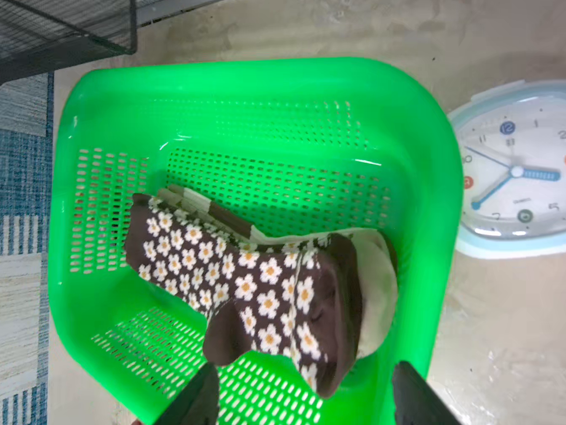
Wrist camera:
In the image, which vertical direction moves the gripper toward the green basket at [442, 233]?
Up.
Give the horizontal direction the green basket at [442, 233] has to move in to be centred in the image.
Left.
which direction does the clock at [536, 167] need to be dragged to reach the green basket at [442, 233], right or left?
Left.
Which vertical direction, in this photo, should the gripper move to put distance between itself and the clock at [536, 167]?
Down.
